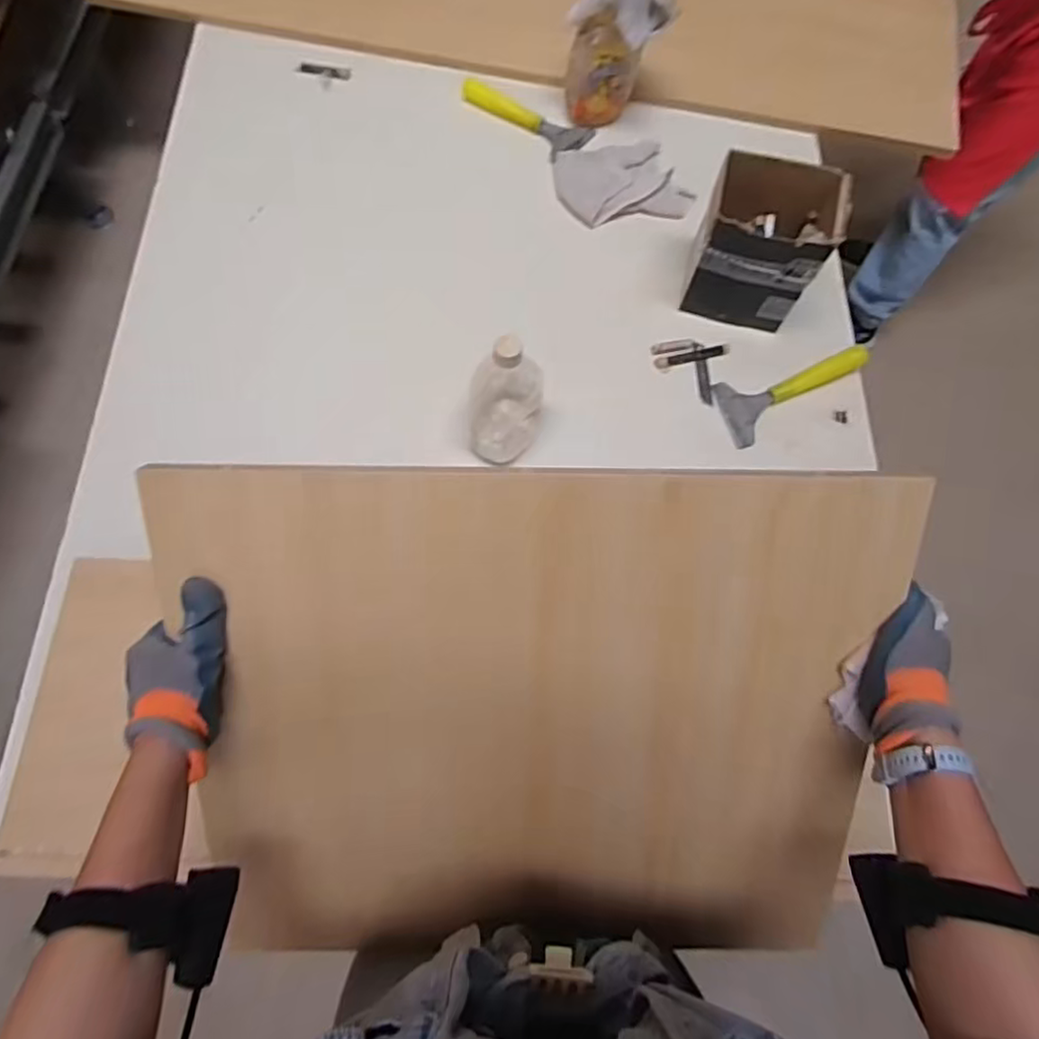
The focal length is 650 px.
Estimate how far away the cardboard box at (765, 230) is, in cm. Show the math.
Endpoints: (788, 159), (743, 328)
Actual size ≈ 22.9 cm
Apparent size = √((788 − 743)² + (328 − 159)²) = 175 px
Distance = focal length × actual size / apparent size = 650 × 22.9 / 175 = 85.1 cm
